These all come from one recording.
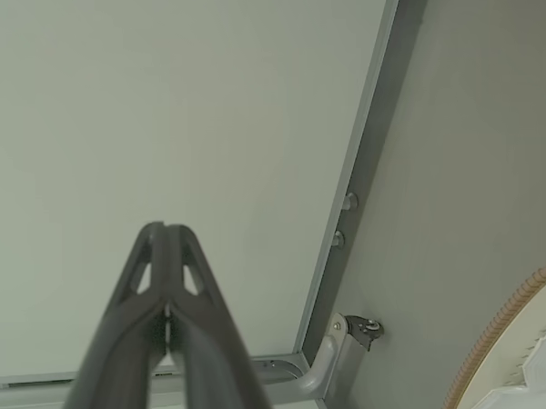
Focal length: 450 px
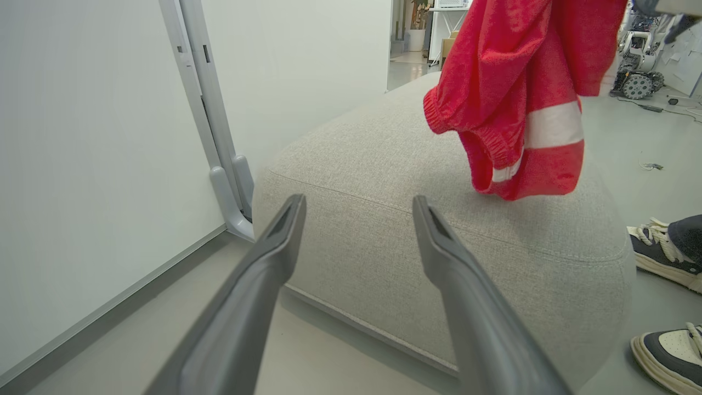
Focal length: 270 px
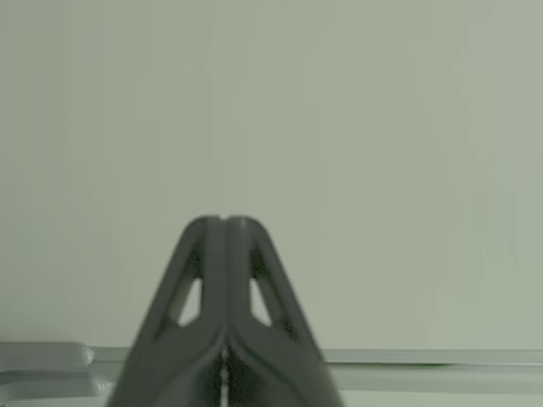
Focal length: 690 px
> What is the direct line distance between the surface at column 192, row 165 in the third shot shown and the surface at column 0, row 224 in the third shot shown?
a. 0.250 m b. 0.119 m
a
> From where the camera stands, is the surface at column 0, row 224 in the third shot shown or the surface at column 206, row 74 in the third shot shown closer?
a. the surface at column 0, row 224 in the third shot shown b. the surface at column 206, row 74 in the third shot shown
b
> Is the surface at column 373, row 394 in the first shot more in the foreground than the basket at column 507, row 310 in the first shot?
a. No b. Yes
a
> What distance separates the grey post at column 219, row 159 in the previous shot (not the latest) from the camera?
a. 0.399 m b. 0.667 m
b
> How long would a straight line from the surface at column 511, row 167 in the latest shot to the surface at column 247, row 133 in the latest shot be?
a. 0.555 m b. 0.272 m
b
